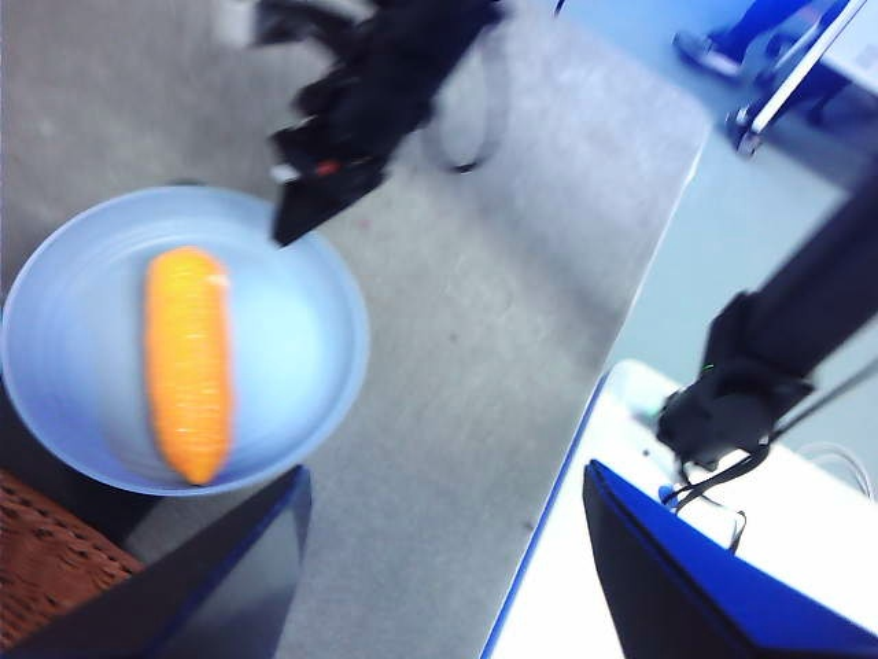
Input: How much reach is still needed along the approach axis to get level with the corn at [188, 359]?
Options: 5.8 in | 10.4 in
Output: 10.4 in
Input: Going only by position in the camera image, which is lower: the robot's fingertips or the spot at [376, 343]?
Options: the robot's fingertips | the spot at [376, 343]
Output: the robot's fingertips
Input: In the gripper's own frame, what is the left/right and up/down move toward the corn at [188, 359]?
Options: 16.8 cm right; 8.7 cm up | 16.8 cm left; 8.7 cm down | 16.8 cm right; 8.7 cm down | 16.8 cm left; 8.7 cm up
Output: 16.8 cm left; 8.7 cm down
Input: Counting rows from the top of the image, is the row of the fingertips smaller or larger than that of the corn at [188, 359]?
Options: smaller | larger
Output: larger
